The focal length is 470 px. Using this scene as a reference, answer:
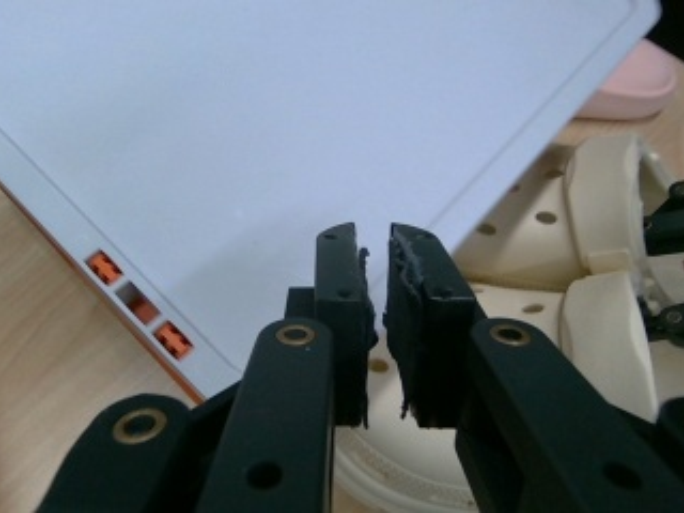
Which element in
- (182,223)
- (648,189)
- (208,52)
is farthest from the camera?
(648,189)

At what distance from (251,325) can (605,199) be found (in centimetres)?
16.8

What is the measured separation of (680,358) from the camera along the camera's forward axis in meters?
0.188

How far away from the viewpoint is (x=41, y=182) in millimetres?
123

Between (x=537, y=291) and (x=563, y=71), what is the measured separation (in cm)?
9.8

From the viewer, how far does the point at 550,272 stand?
0.217m

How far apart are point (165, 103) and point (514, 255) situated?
0.164 m

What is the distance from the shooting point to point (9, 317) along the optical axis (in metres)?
0.269

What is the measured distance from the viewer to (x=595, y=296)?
197 mm

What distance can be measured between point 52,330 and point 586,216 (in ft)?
0.963

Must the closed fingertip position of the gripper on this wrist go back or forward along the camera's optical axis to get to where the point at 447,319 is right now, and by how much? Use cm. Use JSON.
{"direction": "back", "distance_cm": 3.7}

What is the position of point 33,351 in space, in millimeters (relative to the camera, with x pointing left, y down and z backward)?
(180, 55, -263)

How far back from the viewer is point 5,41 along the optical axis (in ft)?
0.458

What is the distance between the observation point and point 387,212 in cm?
13.8

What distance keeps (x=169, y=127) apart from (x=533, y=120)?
12.0cm

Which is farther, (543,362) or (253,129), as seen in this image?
(253,129)

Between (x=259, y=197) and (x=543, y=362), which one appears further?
(x=259, y=197)

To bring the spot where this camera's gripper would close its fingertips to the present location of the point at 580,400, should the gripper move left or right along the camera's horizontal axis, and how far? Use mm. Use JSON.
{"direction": "right", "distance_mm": 24}

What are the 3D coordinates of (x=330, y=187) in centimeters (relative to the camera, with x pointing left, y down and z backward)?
(0.4, -2.1, -13.8)

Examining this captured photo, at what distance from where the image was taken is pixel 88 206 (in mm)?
123

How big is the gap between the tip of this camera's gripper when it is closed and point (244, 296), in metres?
0.032

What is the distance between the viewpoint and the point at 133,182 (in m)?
0.128

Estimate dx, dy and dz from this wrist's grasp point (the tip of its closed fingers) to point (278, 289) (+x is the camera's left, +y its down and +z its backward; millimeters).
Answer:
(23, 1, -8)

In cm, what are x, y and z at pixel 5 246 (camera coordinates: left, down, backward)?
(21.5, -0.6, -28.7)

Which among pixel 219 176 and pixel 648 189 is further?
pixel 648 189

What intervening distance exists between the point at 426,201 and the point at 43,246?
26.4 cm

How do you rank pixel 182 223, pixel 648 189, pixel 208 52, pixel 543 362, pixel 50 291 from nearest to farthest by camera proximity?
pixel 543 362, pixel 182 223, pixel 208 52, pixel 648 189, pixel 50 291
